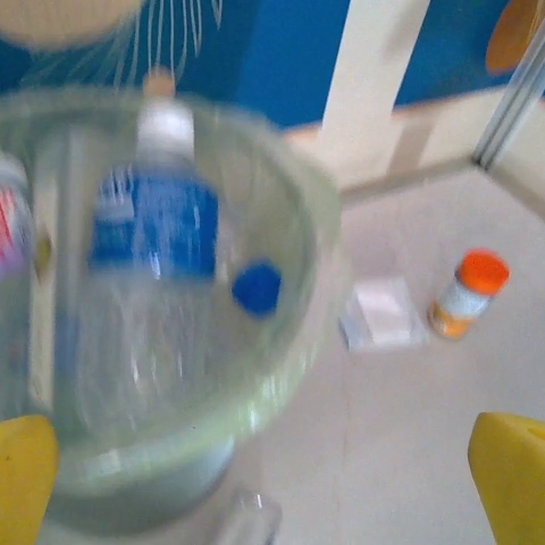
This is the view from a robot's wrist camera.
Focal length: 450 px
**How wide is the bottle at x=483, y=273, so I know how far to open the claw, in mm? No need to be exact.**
About 48 mm

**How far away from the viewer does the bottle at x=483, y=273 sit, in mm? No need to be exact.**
About 487 mm

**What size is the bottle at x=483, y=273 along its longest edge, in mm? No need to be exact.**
About 117 mm

